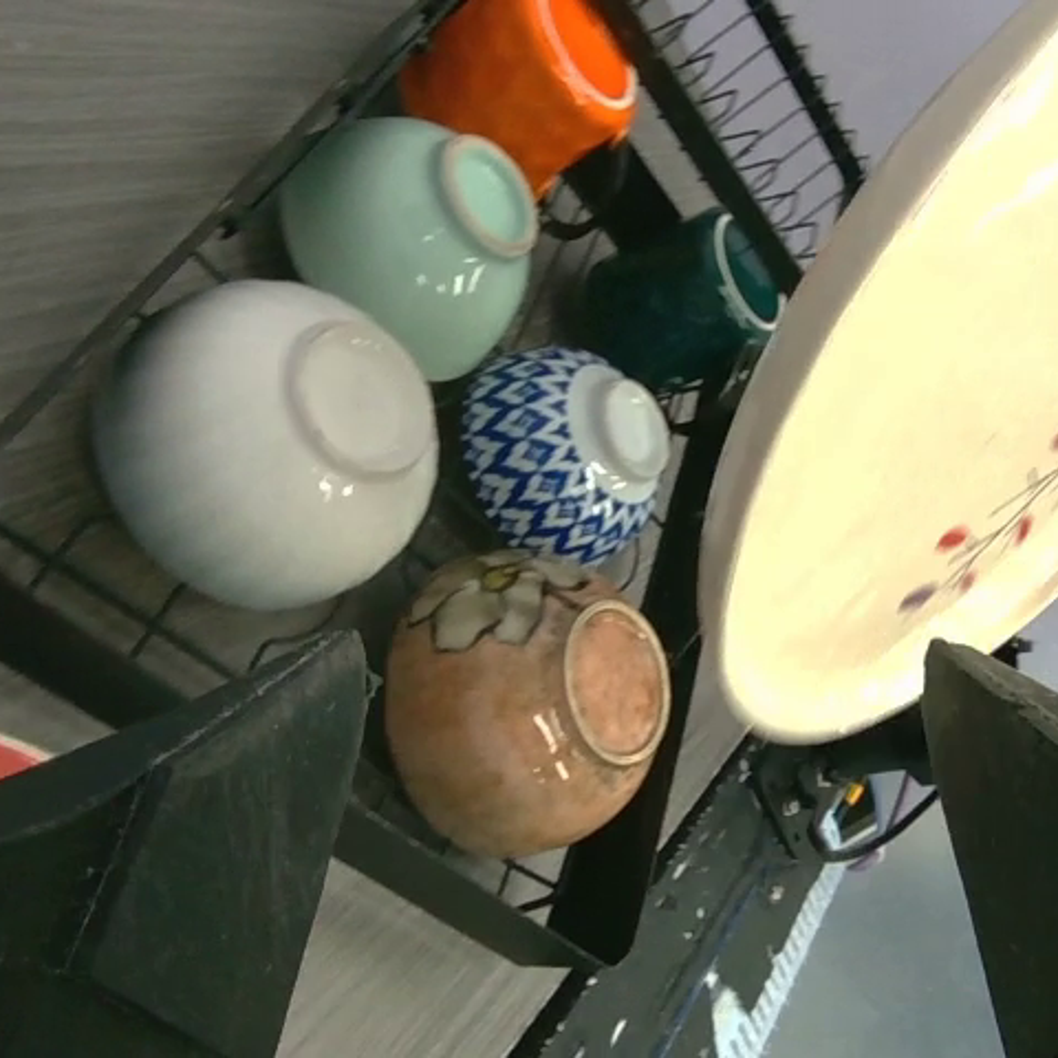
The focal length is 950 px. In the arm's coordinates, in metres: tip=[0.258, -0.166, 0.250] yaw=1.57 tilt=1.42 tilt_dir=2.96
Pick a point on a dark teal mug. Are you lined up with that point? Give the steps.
Dark teal mug: at (679, 303)
Going straight down, the gripper lands at: (27, 819)
Error right in the image ~ 0.210 m
Error up in the image ~ 0.287 m
Image right, in the arm's axes = (cos(yaw), sin(yaw)) = (cos(1.57), sin(1.57)) = (0.001, 1.000)
Image up, in the arm's axes = (-sin(yaw), cos(yaw)) = (-1.000, 0.001)
Move = error right * image right + error up * image up = 0.210 * (0.001, 1.000) + 0.287 * (-1.000, 0.001) = (-0.287, 0.210) m
New position = tip + move = (0.258, -0.166) + (-0.287, 0.210) = (-0.029, 0.044) m
Length of the move = sqrt((-0.287)**2 + 0.210**2) = 0.356 m
Lined up (within 0.02 m)? 0.356 >= 0.02, so no
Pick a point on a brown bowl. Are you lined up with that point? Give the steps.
Brown bowl: at (523, 673)
Going straight down, the gripper lands at: (27, 819)
Error right in the image ~ 0.123 m
Error up in the image ~ 0.060 m
Image right, in the arm's axes = (cos(yaw), sin(yaw)) = (cos(1.57), sin(1.57)) = (0.001, 1.000)
Image up, in the arm's axes = (-sin(yaw), cos(yaw)) = (-1.000, 0.001)
Move = error right * image right + error up * image up = 0.123 * (0.001, 1.000) + 0.060 * (-1.000, 0.001) = (-0.060, 0.123) m
New position = tip + move = (0.258, -0.166) + (-0.060, 0.123) = (0.198, -0.043) m
Length of the move = sqrt((-0.060)**2 + 0.123**2) = 0.137 m
Lined up (within 0.02 m)? 0.137 >= 0.02, so no
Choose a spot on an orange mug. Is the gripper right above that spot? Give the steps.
Orange mug: at (523, 78)
Going straight down, the gripper lands at: (27, 819)
Error right in the image ~ 0.077 m
Error up in the image ~ 0.321 m
Image right, in the arm's axes = (cos(yaw), sin(yaw)) = (cos(1.57), sin(1.57)) = (0.001, 1.000)
Image up, in the arm's axes = (-sin(yaw), cos(yaw)) = (-1.000, 0.001)
Move = error right * image right + error up * image up = 0.077 * (0.001, 1.000) + 0.321 * (-1.000, 0.001) = (-0.321, 0.077) m
New position = tip + move = (0.258, -0.166) + (-0.321, 0.077) = (-0.063, -0.089) m
Length of the move = sqrt((-0.321)**2 + 0.077**2) = 0.330 m
Lined up (within 0.02 m)? 0.330 >= 0.02, so no
